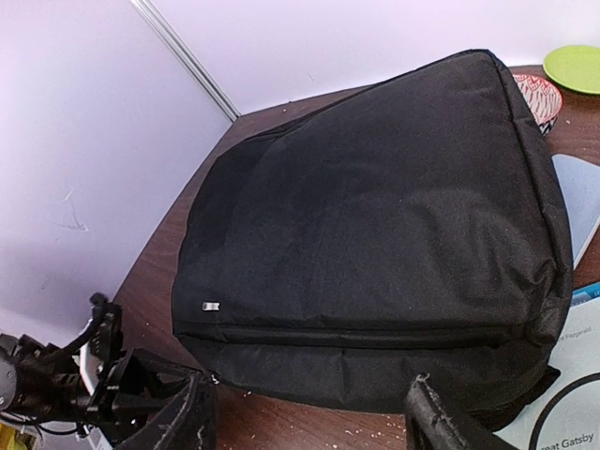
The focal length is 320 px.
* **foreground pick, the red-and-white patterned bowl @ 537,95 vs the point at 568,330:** The point at 568,330
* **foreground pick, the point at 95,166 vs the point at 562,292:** The point at 562,292
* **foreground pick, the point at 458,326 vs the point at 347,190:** The point at 458,326
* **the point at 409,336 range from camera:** 173 millimeters
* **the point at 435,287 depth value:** 172 millimeters
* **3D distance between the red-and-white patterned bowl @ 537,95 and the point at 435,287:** 325 millimeters
